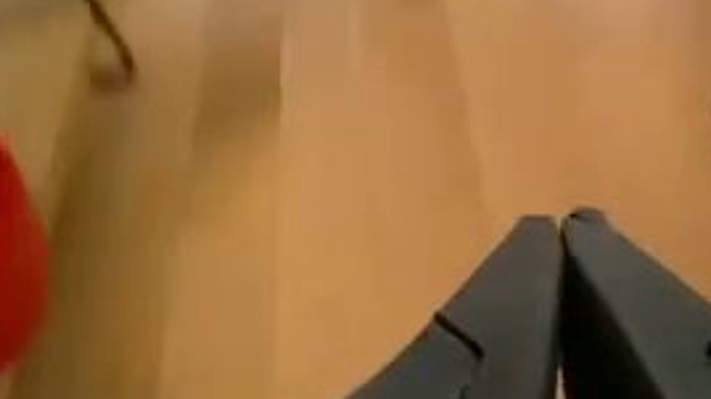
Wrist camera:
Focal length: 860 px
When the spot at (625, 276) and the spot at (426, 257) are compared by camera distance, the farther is the spot at (426, 257).
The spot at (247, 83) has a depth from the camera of 477 mm.
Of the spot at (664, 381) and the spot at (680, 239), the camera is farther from the spot at (680, 239).
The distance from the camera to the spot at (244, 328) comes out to 370 mm.
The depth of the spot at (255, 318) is 371 mm.
